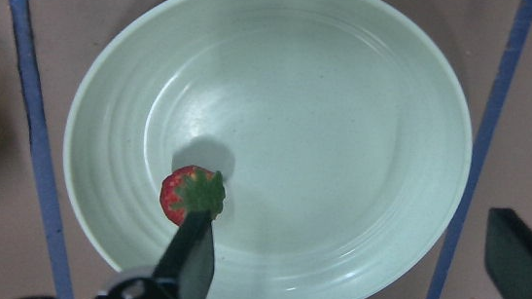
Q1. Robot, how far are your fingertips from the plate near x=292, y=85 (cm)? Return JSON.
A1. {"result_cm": 8.5}

